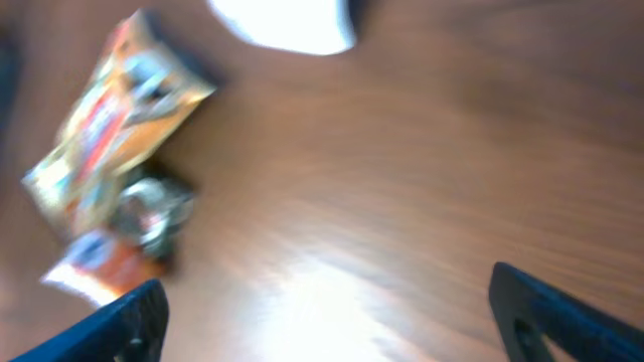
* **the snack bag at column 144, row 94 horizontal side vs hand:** left
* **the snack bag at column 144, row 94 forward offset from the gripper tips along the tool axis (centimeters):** 20
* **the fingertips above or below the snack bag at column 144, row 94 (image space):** below
